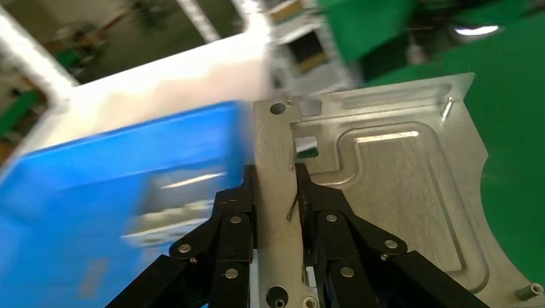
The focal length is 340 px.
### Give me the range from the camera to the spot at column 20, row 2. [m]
Roughly 4.235 m.

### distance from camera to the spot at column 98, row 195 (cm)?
Roughly 42.7 cm.

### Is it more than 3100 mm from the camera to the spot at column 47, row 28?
Yep.

